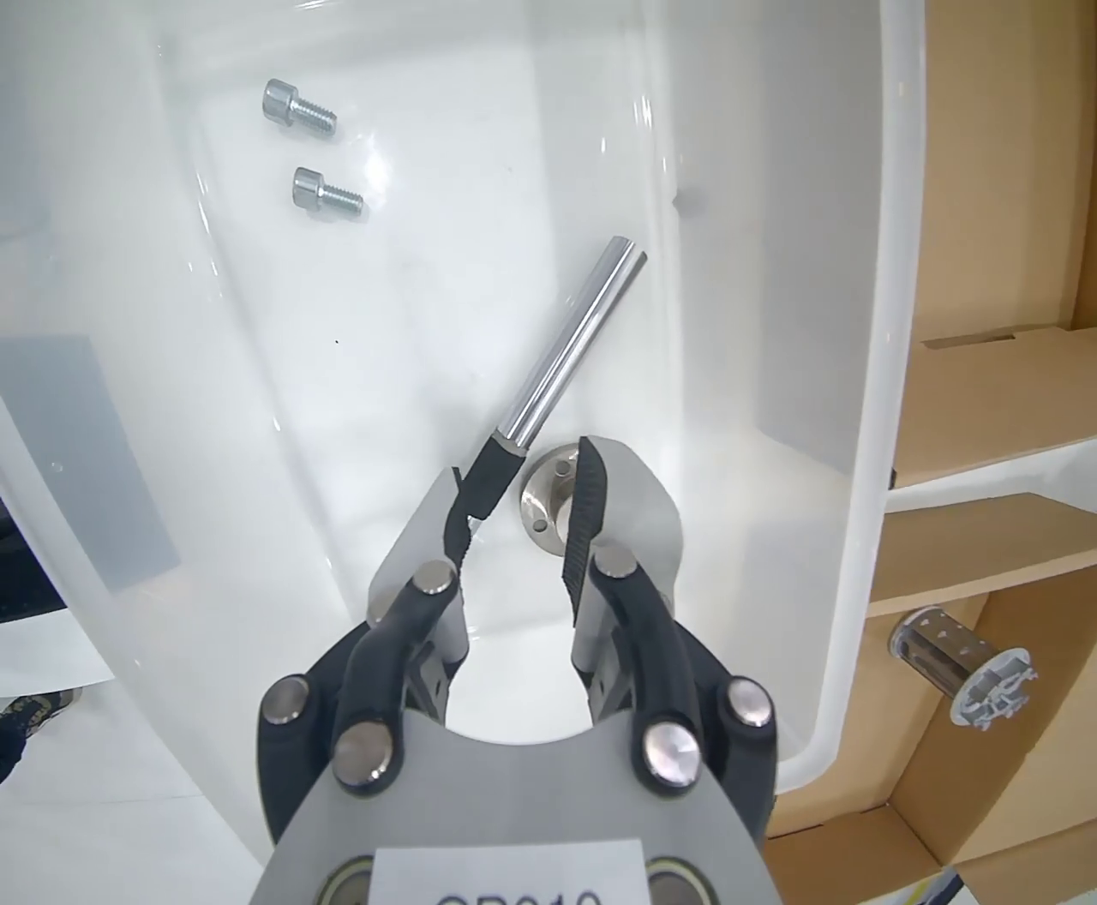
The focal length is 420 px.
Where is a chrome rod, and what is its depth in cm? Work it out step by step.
Pixel: (619, 265)
Edge pixels: (508, 441), (633, 241)
Apparent size = √((633 - 508)² + (441 - 241)²) = 236 px
Physical size ≈ 9.5 cm
Depth = focal length · physical size / apparent size = 420 · 9.5 / 236 = 16.9 cm
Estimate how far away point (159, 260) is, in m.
0.141
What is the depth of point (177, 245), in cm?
14.1
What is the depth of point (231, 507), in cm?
17.6
